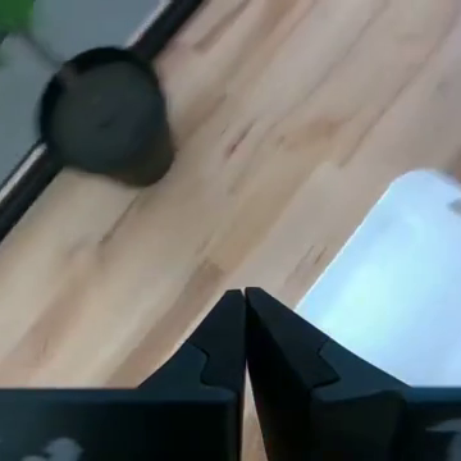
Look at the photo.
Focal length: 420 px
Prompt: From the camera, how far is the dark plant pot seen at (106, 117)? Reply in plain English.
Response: The dark plant pot seen at (106, 117) is at a depth of 36.2 cm.

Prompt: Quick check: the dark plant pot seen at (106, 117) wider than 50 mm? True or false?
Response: true

